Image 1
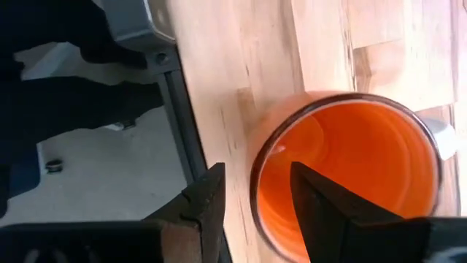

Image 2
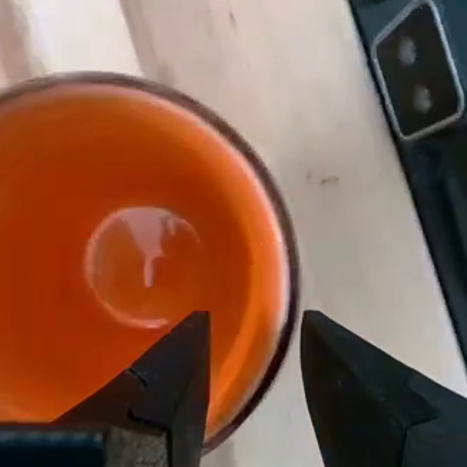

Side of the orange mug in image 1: right.
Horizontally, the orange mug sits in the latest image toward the left.
